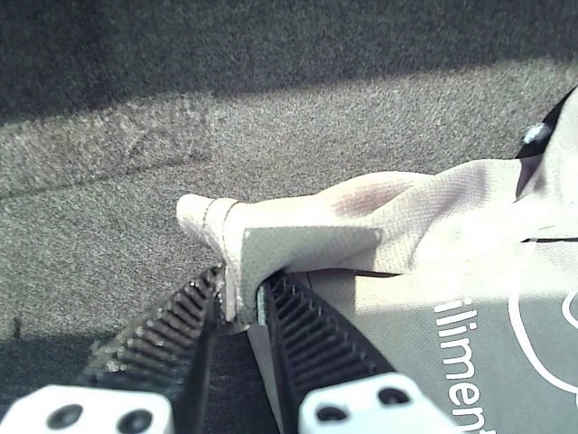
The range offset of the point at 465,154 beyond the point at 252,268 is 55 mm.
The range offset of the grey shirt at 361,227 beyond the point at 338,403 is 76 mm.
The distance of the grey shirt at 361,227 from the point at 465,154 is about 68 mm.
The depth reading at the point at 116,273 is 193 mm.
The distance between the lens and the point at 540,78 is 176 mm.
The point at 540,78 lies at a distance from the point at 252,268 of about 149 mm.
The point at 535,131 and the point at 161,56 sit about 164 mm from each other.
